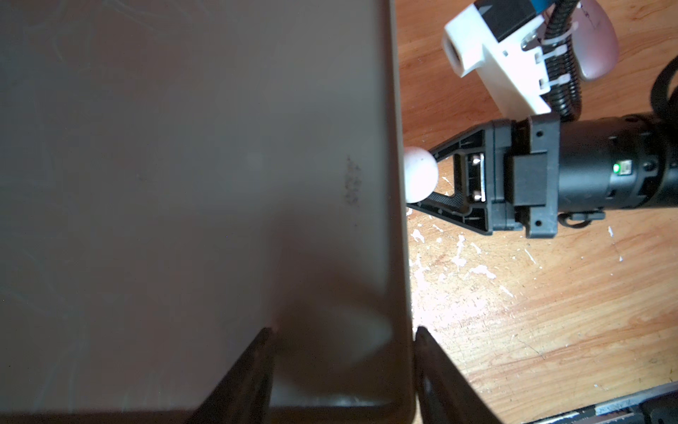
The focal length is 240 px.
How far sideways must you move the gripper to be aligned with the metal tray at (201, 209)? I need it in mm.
Left: 62 mm
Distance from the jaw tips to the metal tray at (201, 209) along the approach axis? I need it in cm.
3.0 cm
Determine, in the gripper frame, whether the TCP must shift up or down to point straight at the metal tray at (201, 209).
Up
